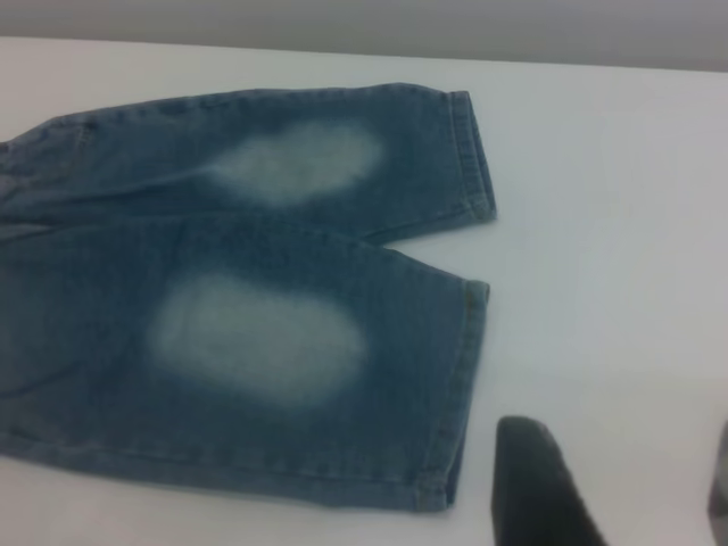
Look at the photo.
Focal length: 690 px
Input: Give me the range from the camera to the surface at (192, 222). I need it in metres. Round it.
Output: About 0.58 metres
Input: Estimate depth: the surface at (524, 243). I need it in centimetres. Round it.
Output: About 55 centimetres
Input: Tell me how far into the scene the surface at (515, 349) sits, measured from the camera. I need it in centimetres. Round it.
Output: About 49 centimetres
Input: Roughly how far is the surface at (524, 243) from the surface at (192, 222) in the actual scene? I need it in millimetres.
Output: About 273 millimetres
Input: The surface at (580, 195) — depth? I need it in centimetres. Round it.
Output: About 58 centimetres
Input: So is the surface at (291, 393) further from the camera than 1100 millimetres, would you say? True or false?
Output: False
